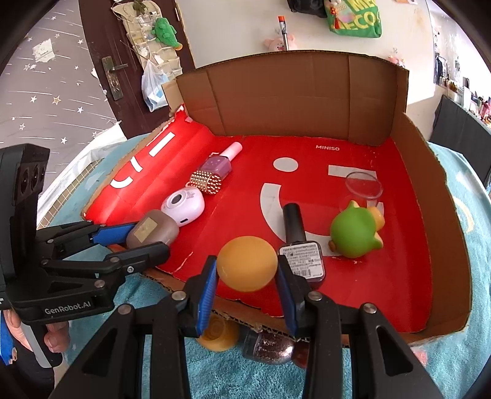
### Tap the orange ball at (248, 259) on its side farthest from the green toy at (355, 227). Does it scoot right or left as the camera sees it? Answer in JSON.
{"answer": "right"}

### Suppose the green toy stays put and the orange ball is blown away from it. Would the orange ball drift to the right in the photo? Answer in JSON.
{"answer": "no"}

